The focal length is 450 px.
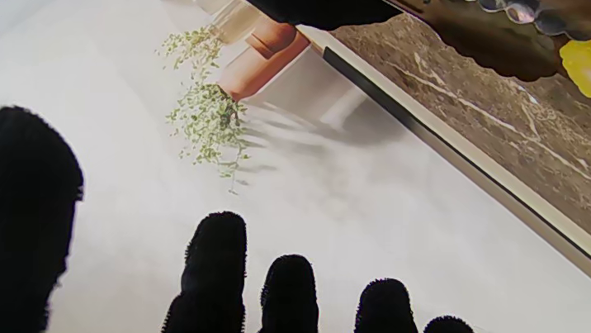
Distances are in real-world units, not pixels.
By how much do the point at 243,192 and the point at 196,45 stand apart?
30.8 centimetres

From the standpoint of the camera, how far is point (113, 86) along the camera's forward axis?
0.837 m

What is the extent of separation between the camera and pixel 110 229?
2.324ft

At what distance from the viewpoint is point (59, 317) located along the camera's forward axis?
0.656 metres

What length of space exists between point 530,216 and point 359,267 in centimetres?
20.7

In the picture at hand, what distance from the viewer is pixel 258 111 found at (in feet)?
2.445

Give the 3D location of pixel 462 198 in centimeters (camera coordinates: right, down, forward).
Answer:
(21.5, 4.4, 60.7)

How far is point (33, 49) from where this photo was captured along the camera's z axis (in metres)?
0.935

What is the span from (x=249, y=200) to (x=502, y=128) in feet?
1.188

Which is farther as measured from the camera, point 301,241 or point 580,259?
point 301,241

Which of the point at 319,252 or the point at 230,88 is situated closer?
the point at 319,252

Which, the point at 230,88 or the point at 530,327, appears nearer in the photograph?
the point at 530,327

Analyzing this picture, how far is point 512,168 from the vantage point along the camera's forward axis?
484mm

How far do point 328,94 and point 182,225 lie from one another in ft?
1.005

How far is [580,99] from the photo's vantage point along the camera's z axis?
33.7 centimetres

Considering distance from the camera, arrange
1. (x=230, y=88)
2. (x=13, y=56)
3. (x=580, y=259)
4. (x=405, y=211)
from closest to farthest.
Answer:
(x=580, y=259)
(x=405, y=211)
(x=230, y=88)
(x=13, y=56)

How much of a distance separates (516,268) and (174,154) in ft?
1.715

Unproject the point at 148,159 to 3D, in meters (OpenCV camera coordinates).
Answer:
(-0.249, -0.011, 0.750)

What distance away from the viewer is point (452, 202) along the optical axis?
609 millimetres

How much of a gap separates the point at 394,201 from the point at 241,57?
361 mm

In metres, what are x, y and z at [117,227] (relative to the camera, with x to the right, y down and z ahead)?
(-0.291, 0.099, 0.708)

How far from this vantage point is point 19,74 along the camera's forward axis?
915 mm

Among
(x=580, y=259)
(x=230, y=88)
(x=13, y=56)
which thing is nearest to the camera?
(x=580, y=259)
